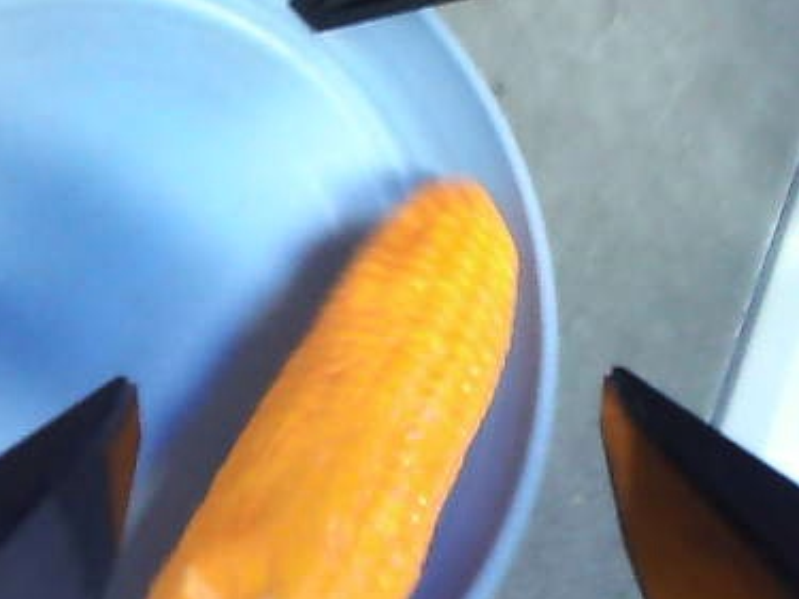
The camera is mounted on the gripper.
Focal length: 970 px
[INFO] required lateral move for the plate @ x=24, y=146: Left.
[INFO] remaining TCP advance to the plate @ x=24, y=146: 121 mm.
